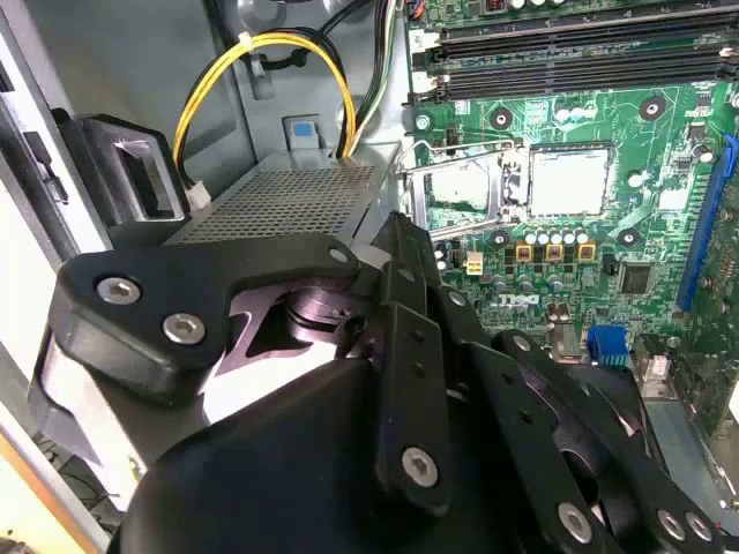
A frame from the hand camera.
1. Between the surface at x=613, y=36 and the surface at x=285, y=439, which is nearer the lens?
The surface at x=285, y=439.
2. Could you check which is nearer to the camera, the surface at x=318, y=301 or the surface at x=545, y=212?
The surface at x=318, y=301.
3. Does the surface at x=83, y=339 appear deeper in the image than the surface at x=652, y=159? Answer yes or no.
No.
4. Given 0.11 m, is the surface at x=366, y=99 nearer the camera than that? Answer yes or no.
No.
